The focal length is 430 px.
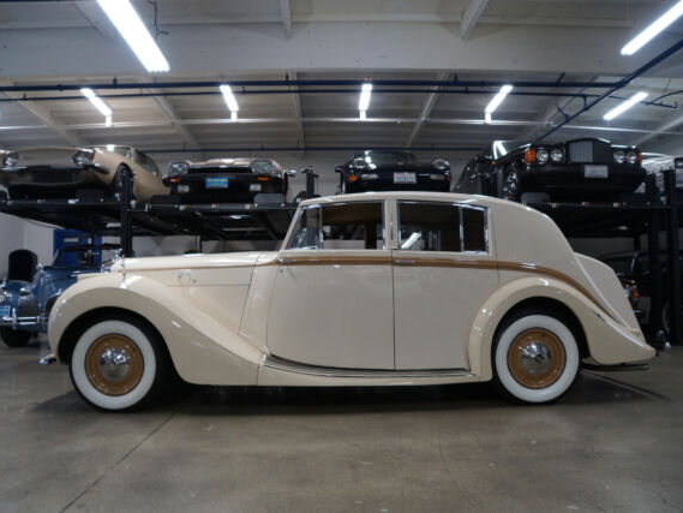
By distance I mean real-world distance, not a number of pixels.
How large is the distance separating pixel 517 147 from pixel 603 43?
10.1ft

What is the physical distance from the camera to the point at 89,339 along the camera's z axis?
2.98 m

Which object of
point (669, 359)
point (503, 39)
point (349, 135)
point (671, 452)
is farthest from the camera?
point (349, 135)

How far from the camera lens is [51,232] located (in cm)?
1293

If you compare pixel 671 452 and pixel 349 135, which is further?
pixel 349 135

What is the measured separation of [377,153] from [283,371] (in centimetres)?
482

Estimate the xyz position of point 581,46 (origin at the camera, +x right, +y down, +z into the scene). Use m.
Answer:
(4.19, -3.67, 7.65)

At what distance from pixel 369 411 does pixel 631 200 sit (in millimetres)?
5359

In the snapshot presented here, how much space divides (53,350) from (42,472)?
46.9 inches

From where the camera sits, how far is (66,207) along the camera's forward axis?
6.16m

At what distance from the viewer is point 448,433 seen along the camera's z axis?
8.40 feet

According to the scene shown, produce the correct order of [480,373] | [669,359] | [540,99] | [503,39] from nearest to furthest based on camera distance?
1. [480,373]
2. [669,359]
3. [503,39]
4. [540,99]

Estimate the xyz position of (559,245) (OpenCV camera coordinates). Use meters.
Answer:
(1.62, -0.08, 3.23)

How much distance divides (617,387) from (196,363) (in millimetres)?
3447

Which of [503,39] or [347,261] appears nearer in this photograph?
[347,261]

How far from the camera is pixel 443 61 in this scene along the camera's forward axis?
747 cm

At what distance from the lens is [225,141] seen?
12.0 m

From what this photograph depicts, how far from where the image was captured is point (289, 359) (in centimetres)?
292

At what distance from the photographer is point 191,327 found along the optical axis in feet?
9.29

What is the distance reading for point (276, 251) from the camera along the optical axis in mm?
3155

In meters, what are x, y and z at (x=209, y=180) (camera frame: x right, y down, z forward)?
(-1.83, -1.05, 5.98)

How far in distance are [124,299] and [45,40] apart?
697 cm

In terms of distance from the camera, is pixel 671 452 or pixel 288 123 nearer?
pixel 671 452
